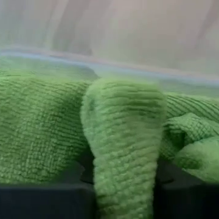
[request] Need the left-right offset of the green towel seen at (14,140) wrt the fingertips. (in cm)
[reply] 4.8 cm left.
